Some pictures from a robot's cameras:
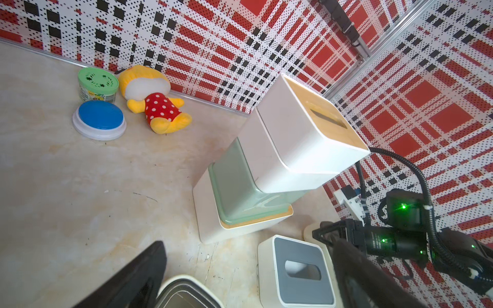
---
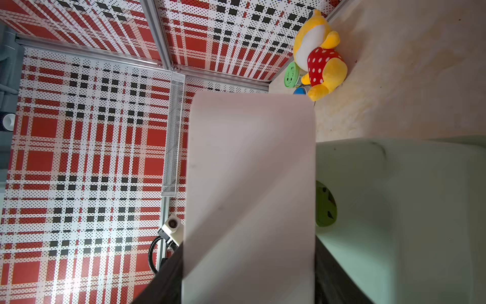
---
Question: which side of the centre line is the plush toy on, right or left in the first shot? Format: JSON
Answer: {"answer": "left"}

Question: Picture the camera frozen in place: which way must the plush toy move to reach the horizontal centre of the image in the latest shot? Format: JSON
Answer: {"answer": "left"}

